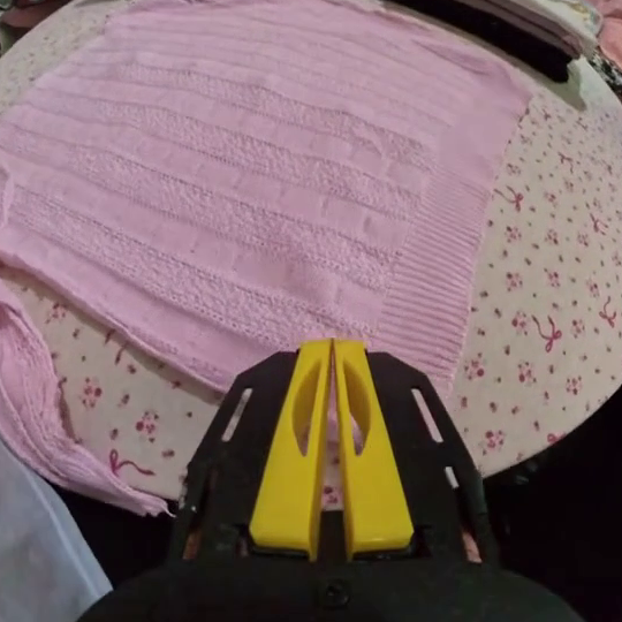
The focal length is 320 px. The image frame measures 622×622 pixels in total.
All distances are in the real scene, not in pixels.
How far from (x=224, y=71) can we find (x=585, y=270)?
423 mm

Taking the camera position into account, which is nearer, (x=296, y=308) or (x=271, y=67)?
(x=296, y=308)

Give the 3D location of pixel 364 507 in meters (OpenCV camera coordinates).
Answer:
(0.011, 0.041, 0.060)

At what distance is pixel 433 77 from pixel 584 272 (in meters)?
0.282

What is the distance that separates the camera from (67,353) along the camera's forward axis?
19.7 centimetres

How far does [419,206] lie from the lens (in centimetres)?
24.7

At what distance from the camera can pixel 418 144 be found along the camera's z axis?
0.272m

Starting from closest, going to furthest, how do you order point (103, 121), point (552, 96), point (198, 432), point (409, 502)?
point (409, 502) → point (198, 432) → point (103, 121) → point (552, 96)

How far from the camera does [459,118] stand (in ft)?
0.975

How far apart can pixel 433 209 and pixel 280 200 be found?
4.86 inches

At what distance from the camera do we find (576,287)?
24.1cm

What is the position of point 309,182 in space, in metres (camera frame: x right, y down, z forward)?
(-0.002, -0.101, 0.244)

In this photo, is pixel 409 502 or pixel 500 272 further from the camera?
pixel 500 272

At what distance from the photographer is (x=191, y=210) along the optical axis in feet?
0.760

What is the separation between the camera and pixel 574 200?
0.913 ft

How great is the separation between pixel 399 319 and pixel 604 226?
0.303 meters

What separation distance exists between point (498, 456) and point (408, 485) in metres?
0.180

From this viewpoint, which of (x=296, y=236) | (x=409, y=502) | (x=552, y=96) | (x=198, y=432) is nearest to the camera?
(x=409, y=502)

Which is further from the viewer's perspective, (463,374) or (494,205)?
(494,205)

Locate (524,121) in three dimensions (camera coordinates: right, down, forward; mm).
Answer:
(262, -247, 316)

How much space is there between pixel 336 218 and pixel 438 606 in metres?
0.231

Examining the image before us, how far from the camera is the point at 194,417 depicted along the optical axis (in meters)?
0.190

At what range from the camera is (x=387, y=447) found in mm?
73
